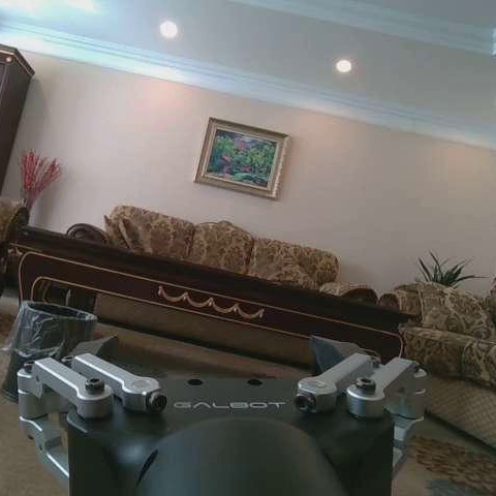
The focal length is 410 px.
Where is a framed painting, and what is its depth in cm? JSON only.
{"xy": [243, 157], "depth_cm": 389.4}
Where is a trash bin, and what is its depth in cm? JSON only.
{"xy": [48, 330], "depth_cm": 113.2}
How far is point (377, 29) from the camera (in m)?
2.952
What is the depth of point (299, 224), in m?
3.851
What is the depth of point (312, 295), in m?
1.698
